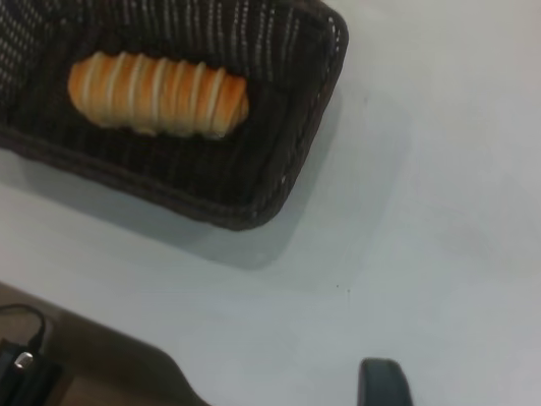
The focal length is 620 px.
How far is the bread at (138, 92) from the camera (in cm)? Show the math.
Physical size ~ 14.9 cm
Opposite edges: (67, 83), (248, 108)
Size in pixels = sqrt((248 - 67)**2 + (108 - 83)**2) = 183 px
Depth = focal length * physical size / size in pixels = 620 * 14.9 / 183 = 50.5 cm
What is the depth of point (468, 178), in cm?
53.4
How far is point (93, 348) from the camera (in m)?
1.411
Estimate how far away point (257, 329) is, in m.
0.494
